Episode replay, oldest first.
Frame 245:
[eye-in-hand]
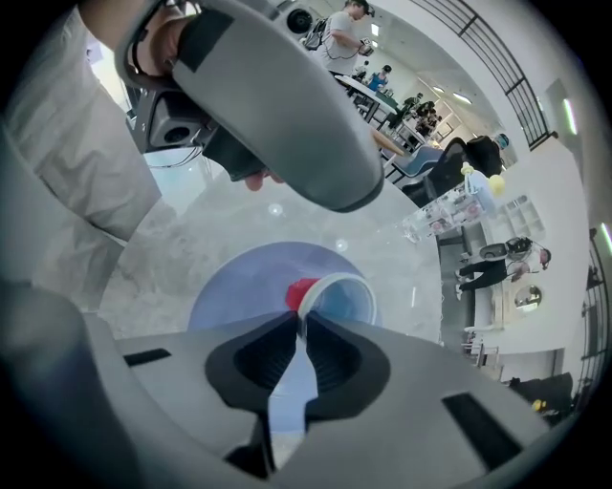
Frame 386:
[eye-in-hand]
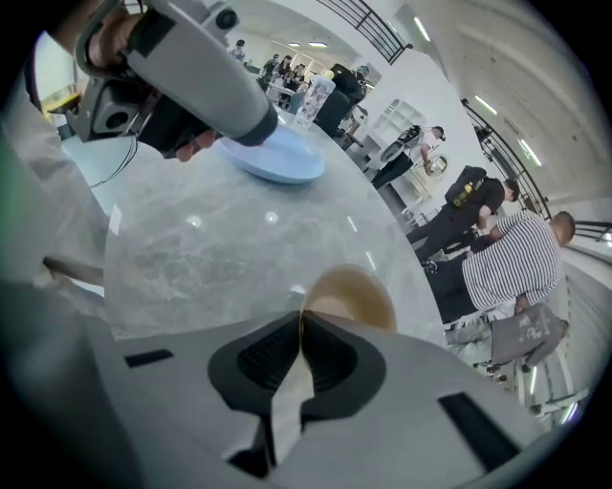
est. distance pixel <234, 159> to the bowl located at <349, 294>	10.2 inches
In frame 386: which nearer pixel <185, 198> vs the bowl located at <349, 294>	the bowl located at <349, 294>
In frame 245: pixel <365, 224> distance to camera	11.2 inches
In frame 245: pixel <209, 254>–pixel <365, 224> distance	11.1 inches
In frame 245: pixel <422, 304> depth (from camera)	10.5 inches
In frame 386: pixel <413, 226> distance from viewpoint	112.1 inches
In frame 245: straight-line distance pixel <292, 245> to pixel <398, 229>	11.1 inches
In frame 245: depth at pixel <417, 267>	11.7 inches
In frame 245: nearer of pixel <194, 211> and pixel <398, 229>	pixel <194, 211>
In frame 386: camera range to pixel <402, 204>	124.3 inches
